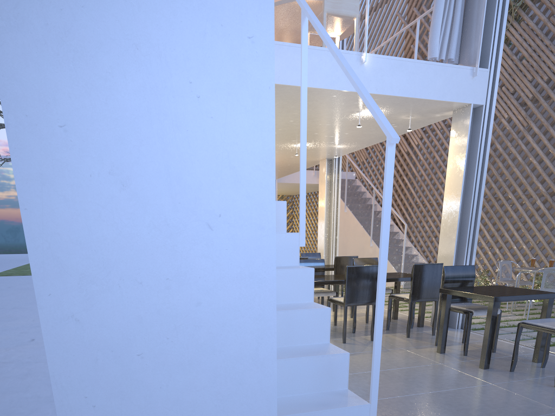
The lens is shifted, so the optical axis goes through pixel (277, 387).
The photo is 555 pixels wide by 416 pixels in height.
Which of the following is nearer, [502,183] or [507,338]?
[507,338]

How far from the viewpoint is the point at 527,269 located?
3212mm

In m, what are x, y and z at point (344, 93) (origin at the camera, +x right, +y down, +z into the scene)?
(0.33, -1.45, 2.20)

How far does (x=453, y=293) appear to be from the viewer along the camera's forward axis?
6.81ft

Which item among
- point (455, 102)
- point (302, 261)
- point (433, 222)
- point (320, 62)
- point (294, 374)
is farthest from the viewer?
point (433, 222)

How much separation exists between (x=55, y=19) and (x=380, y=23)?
22.4 ft

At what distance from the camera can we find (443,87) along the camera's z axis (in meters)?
2.31

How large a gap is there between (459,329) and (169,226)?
8.99 feet

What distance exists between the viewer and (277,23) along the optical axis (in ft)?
8.35

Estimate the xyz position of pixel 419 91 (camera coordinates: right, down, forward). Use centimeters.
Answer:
(73, -151, 227)

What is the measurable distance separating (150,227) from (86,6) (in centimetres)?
14

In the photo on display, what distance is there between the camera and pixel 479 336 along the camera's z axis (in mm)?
2598

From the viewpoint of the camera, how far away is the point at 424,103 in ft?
7.77

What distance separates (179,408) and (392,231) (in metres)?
5.83

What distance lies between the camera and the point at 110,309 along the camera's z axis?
36 centimetres

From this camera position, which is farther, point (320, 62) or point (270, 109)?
point (320, 62)

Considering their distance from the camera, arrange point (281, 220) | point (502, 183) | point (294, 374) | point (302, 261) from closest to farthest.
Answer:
point (294, 374) → point (281, 220) → point (302, 261) → point (502, 183)

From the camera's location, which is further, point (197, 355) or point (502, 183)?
point (502, 183)

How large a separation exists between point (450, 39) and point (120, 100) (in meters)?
2.84

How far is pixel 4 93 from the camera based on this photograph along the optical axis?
294 millimetres

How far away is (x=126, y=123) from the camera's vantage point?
0.32m

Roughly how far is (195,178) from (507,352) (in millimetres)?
2264

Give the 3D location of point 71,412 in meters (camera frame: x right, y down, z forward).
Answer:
(-0.17, 0.02, 0.37)
